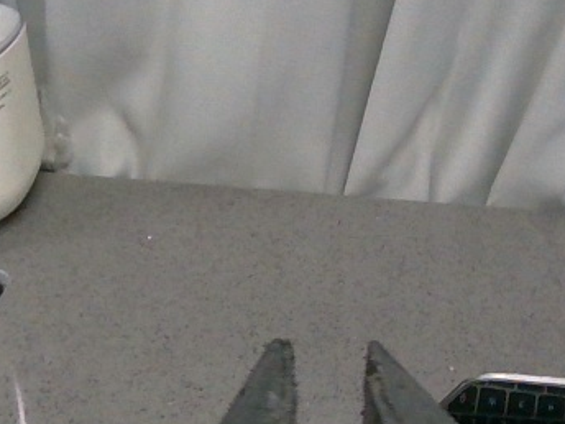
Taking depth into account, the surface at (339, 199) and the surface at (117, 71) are 274 millimetres apart.
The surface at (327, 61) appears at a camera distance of 652 millimetres.
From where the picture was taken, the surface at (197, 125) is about 696 millimetres away.
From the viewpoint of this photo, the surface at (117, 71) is 697 millimetres away.
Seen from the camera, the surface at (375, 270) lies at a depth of 613 millimetres.
